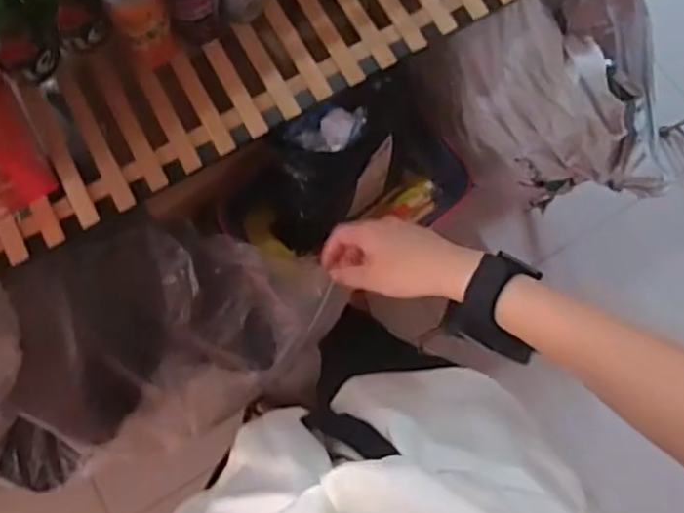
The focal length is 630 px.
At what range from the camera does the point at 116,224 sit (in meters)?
0.72

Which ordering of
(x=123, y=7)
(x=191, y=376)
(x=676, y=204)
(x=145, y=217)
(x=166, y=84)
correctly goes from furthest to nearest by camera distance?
(x=676, y=204) → (x=191, y=376) → (x=145, y=217) → (x=166, y=84) → (x=123, y=7)

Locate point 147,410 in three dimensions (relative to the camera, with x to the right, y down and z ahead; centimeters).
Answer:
(-26.9, 20.3, 86.9)

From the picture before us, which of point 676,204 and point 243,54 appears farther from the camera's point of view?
point 676,204

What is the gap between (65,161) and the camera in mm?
631

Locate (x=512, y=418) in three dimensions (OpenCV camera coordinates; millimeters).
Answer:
(134, 127, 571)

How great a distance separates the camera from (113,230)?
0.72 meters

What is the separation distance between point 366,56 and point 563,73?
0.24m

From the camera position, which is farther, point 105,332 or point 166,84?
point 105,332

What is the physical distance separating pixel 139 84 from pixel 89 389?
1.247 feet

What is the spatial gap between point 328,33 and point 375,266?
0.965ft

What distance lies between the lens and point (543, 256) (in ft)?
4.51

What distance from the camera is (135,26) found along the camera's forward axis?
535mm

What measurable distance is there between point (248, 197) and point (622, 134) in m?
0.47

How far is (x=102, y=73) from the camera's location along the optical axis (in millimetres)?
647

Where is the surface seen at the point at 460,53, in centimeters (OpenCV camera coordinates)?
(14.9, -26.7, 80.7)

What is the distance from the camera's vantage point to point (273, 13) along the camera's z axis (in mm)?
668

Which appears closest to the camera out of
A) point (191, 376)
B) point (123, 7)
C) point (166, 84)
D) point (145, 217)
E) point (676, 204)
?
point (123, 7)

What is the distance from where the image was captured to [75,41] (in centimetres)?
60.0

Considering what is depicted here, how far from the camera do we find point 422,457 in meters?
0.52

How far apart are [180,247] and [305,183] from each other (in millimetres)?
169

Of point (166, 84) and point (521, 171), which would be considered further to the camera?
point (521, 171)

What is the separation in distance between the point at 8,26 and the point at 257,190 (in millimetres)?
377
